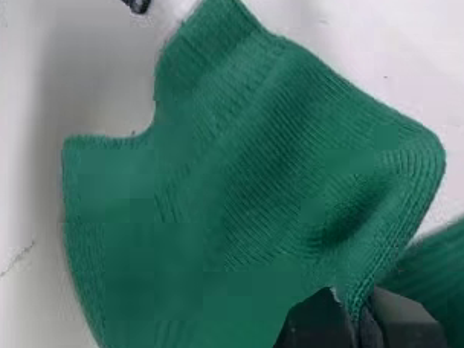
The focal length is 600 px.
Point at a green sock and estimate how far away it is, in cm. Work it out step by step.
Location: (272, 186)
Opposite edges: (101, 346), (344, 80)
Span in the image = sqrt((344 - 101)^2 + (346 - 80)^2) = 360 px
Real span ≈ 8.4 cm
Distance from the camera = focal length * real span / span in the image = 600 * 8.4 / 360 = 14.0 cm
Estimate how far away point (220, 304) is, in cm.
13.2
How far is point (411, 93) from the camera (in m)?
0.201
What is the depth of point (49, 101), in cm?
22.5
